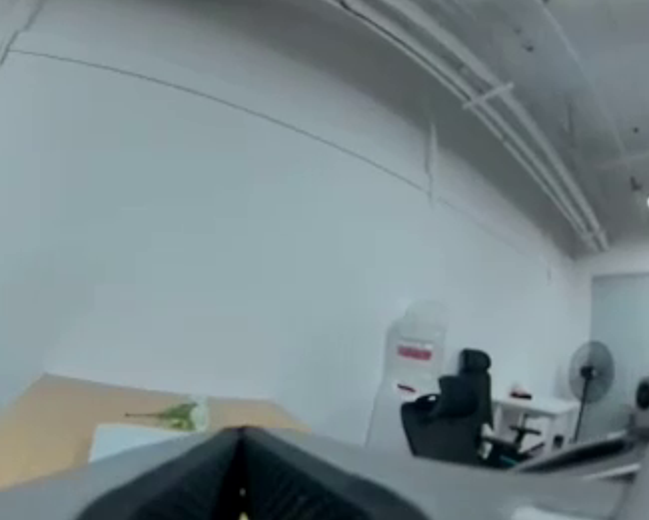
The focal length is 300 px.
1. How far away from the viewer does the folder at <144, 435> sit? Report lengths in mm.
around 506 mm
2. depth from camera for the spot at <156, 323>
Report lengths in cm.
around 100.8 cm
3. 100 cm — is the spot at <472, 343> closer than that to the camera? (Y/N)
N
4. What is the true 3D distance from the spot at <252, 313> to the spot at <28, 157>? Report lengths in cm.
around 113.9 cm
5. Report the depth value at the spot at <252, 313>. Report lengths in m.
around 1.254 m
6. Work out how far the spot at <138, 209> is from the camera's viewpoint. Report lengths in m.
around 1.010 m
